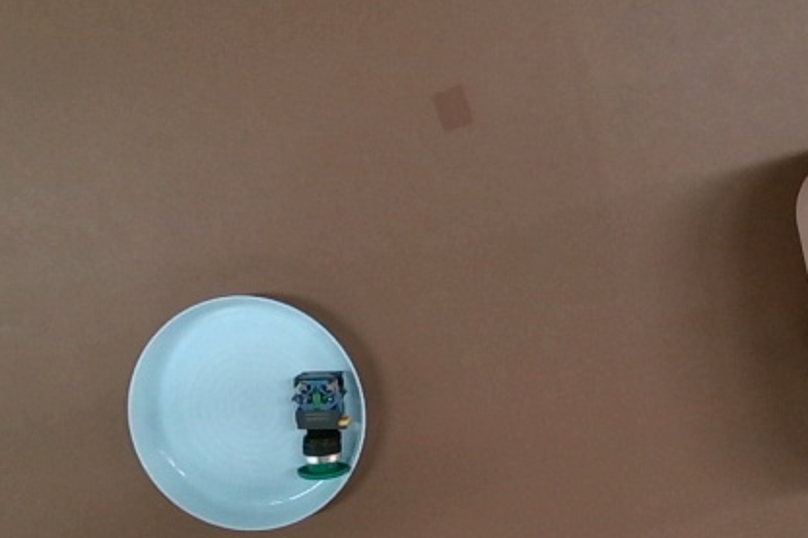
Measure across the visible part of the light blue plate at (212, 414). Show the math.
True size ~ 18.2 cm
Edges: (246, 298), (246, 529)
Size in pixels = 529 - 298 = 231 px
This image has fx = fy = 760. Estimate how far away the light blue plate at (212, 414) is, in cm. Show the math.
Depth = focal length * true size / size in pixels = 760 * 18.2 / 231 = 59.9 cm
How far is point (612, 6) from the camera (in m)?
0.552
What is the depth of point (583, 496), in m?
0.591
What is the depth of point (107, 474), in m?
0.606
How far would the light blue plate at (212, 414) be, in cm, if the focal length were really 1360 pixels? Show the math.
Depth = focal length * true size / size in pixels = 1360 * 18.2 / 231 = 107.2 cm
